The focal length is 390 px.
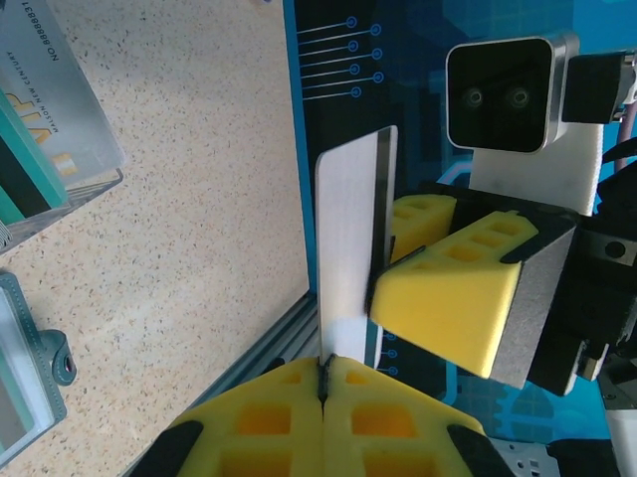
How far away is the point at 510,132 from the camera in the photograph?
0.496ft

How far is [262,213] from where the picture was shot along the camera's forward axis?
20.65 inches

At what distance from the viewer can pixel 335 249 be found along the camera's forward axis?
0.09m

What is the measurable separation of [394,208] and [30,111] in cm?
17.8

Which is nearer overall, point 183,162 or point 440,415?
point 440,415

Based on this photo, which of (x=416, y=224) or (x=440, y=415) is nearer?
(x=440, y=415)

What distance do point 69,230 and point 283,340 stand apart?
36.9 centimetres

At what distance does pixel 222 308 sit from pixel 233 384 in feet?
0.31

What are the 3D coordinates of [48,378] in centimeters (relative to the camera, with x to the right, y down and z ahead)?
(-17.0, 8.8, 24.1)

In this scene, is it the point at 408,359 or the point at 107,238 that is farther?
the point at 408,359

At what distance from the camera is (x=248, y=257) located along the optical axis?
489 mm

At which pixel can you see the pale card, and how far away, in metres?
(348,249), 0.091 metres

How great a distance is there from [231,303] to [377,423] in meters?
0.40

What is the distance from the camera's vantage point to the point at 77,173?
0.673 ft

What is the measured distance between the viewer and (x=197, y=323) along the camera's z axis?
0.39m

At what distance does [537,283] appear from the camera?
11.7 centimetres

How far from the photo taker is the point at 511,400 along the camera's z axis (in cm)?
67.3

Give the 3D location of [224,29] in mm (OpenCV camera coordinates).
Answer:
(-108, -240, 442)
